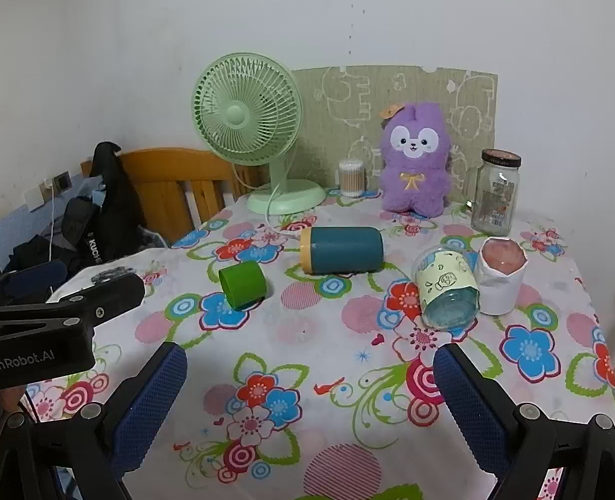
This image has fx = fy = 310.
If you measured from the camera, how much farther would the white cup located at (502, 276) be than the point at (500, 372)? Tell me briefly.

Just about 3.7 cm.

What's the distance from my viewpoint to the point at (328, 231)? Answer in a sentence.

I'd estimate 41.2 cm.

Distance, the point at (449, 17) to the white cup located at (502, 276)? Answer in a sentence.

The distance is about 50.3 cm.

Give the depth of the point at (60, 140) relative to the camera. Answer in a sentence.

I'd estimate 98.7 cm.

distance from camera to the point at (449, 17)? Tell me briefly.

Close to 41.8 cm.

How far off is the point at (123, 399) from whoever took this picture? Tell me briefly.

Looks like 7.1 cm.

Depth reading at the point at (124, 182)? Tell me briefly.

Depth: 92.5 cm.

